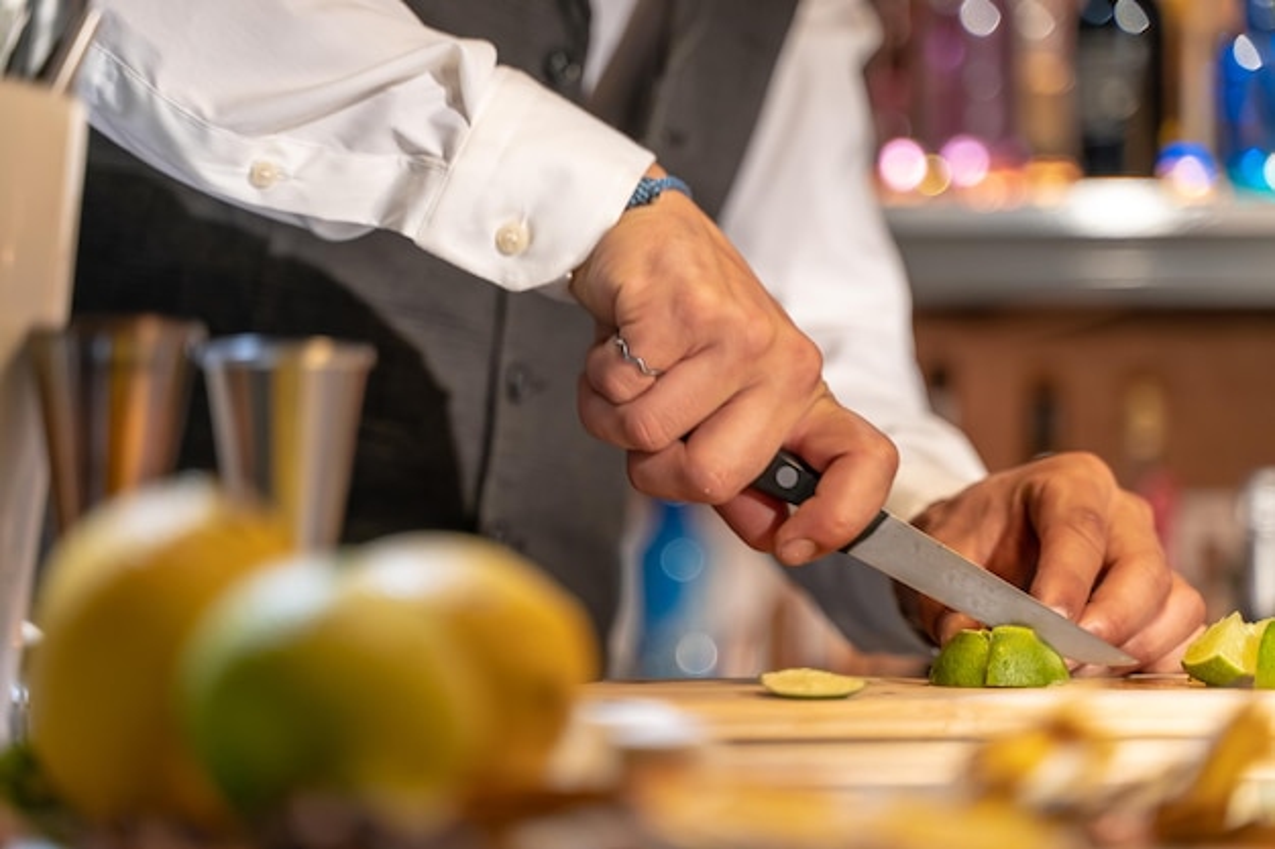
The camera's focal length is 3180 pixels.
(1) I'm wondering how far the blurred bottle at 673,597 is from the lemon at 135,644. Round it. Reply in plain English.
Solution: Just about 5 feet.
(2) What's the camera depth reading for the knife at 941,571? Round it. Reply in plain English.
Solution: 4 feet or so.
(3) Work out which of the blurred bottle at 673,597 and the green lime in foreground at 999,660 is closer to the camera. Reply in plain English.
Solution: Closer: the green lime in foreground
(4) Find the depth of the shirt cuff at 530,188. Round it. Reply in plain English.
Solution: Somewhere near 4 feet.
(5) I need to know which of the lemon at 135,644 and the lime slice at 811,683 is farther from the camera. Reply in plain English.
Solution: That would be the lime slice.
